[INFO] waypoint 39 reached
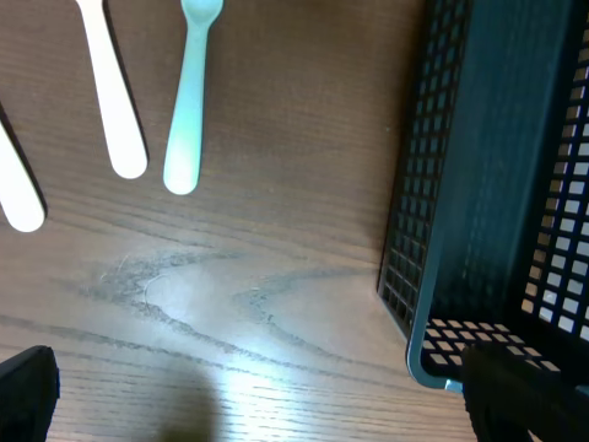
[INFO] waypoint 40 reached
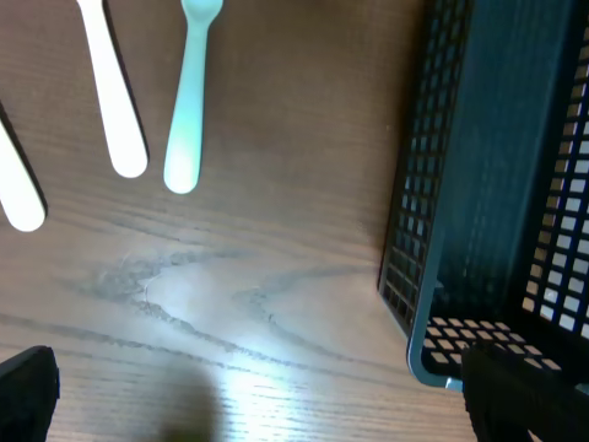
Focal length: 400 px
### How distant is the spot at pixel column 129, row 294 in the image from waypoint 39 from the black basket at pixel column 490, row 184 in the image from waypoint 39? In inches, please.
approximately 10.5in

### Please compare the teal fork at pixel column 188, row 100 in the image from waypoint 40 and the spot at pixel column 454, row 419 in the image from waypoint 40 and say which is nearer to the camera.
the teal fork at pixel column 188, row 100 in the image from waypoint 40

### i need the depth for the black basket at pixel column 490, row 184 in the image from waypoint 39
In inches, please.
approximately 11.6in

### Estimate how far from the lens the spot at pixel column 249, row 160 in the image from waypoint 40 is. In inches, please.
approximately 10.4in

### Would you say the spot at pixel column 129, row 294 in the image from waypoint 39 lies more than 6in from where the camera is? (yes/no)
yes

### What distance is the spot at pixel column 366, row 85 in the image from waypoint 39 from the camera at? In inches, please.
approximately 10.6in

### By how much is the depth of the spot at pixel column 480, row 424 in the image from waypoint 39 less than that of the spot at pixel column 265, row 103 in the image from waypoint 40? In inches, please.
6.7in

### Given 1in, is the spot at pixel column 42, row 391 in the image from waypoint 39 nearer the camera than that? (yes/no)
no

